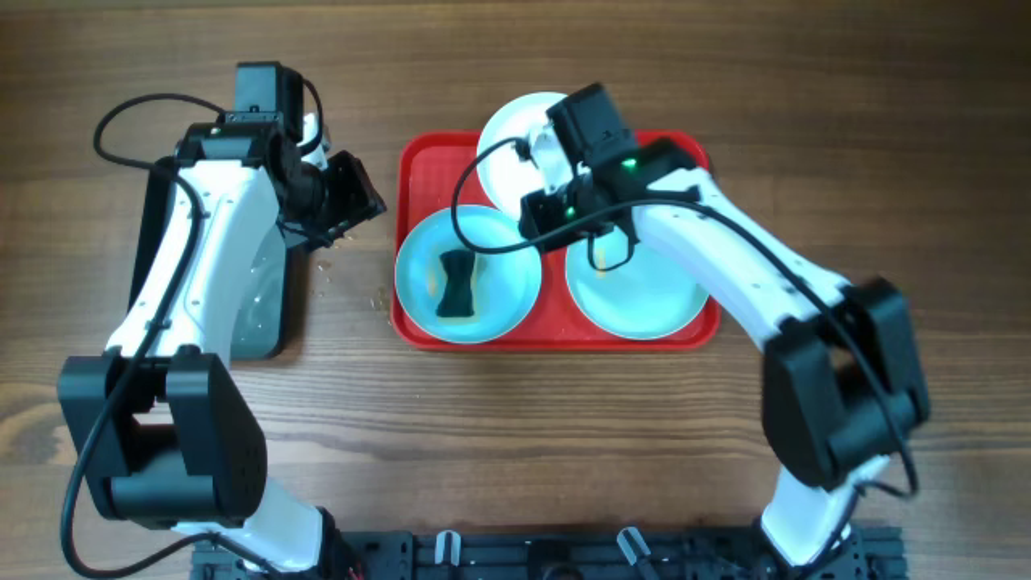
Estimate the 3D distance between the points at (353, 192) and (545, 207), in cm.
19.6
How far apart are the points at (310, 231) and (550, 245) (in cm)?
24.5
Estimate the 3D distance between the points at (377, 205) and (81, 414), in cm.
37.8
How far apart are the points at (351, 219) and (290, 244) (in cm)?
6.9
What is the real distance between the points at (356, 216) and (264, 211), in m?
0.188
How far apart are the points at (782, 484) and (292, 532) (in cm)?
41.5
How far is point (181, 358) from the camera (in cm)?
43.2
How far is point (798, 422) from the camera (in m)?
0.469
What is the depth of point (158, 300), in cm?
46.4
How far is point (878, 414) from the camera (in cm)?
47.8
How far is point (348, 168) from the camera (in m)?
0.742
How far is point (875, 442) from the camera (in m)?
0.478
